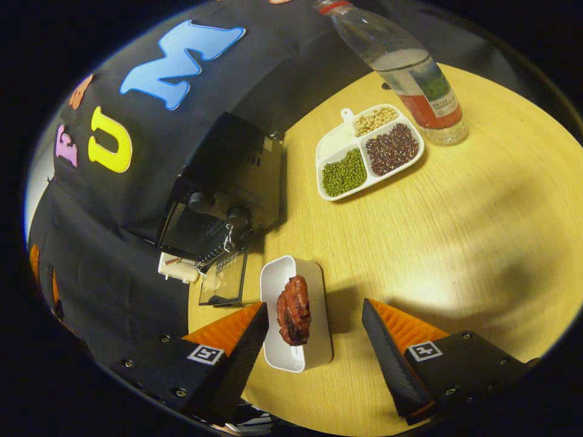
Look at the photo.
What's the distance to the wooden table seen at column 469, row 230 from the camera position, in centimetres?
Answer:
roughly 10.8 cm
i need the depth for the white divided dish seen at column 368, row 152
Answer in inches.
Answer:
roughly 8.3 in
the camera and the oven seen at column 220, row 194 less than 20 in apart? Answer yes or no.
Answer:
yes
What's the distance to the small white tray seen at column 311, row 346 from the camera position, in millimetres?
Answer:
roughly 146 mm
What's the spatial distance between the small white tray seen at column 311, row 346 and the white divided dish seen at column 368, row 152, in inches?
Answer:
roughly 9.9 in
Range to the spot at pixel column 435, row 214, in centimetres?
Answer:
roughly 13.8 cm
